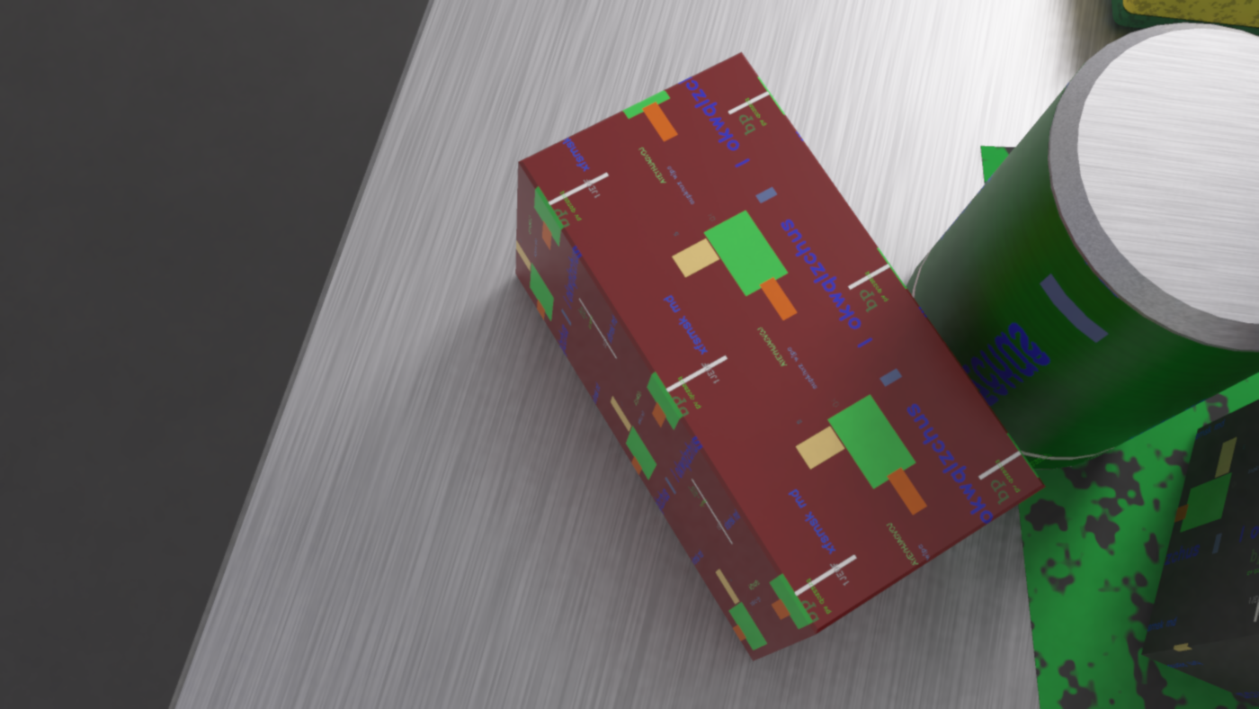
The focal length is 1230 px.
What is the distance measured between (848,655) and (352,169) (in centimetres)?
96.9

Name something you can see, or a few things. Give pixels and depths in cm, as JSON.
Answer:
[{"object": "can", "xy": [1112, 248], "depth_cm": 23.9}]

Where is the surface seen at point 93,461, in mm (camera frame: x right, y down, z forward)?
(-473, 94, 1080)

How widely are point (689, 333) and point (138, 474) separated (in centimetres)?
93.3

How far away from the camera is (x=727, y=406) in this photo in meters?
0.264

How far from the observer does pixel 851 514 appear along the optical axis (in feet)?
0.851

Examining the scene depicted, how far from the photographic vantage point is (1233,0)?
0.373m

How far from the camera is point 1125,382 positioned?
0.266 meters

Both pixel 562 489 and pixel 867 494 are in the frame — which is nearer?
pixel 867 494

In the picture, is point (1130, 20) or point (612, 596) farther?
point (1130, 20)

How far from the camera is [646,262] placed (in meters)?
0.273

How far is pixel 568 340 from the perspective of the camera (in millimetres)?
323

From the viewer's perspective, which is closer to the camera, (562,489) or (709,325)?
(709,325)

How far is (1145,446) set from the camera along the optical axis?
0.345 metres

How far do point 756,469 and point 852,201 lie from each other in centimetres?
12.8

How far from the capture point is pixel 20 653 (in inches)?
40.32

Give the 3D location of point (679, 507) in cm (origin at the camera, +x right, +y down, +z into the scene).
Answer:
(1.2, 3.8, 30.4)

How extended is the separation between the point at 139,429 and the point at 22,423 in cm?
10.1
